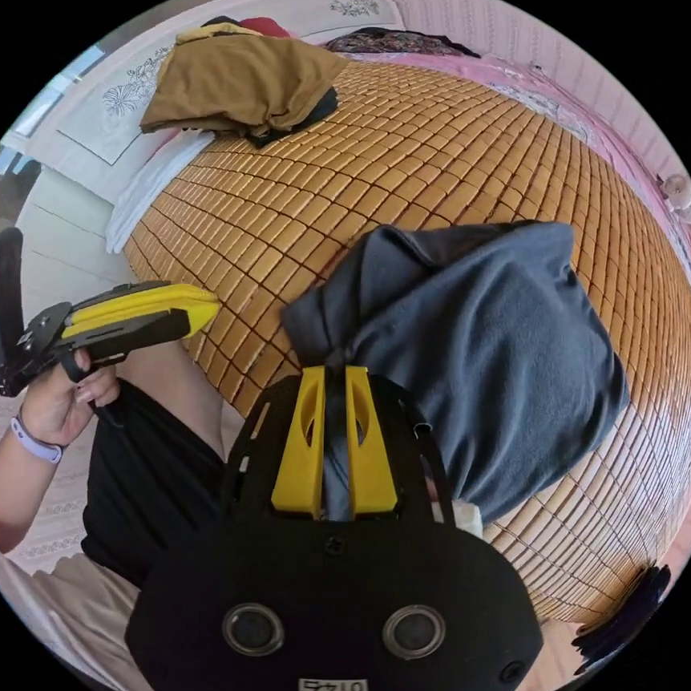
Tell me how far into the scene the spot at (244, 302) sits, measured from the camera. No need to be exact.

24 cm

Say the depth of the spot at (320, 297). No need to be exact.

20 cm

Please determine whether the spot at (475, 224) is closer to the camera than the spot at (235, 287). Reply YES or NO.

YES

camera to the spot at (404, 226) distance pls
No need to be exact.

21 cm

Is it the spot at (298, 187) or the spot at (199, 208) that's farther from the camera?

the spot at (199, 208)

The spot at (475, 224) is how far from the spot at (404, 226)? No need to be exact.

7 cm

